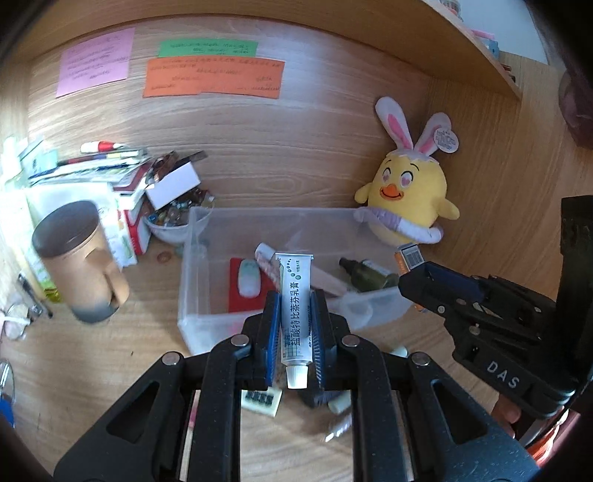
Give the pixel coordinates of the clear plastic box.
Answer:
[193,297]

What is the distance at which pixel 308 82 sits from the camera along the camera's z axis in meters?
0.29

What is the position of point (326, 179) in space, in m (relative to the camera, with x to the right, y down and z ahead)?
(0.056, -0.114, 0.415)

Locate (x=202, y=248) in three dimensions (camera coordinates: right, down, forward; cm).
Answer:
(-12.3, 1.1, 28.0)

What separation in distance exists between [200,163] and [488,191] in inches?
18.90

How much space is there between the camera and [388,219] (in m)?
0.33

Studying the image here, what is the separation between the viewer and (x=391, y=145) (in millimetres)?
410

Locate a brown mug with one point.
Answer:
[80, 260]

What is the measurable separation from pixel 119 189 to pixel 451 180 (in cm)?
52.0

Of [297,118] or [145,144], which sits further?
[297,118]

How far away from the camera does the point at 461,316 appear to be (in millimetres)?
94

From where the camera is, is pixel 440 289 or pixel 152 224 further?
pixel 152 224

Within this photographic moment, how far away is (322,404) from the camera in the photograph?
16.5 centimetres

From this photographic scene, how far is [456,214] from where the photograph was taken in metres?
0.29

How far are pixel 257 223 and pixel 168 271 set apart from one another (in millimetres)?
136

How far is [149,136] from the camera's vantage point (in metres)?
0.26

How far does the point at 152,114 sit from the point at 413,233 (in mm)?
431

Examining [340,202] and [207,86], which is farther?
[340,202]

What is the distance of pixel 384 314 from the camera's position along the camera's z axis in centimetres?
23.3
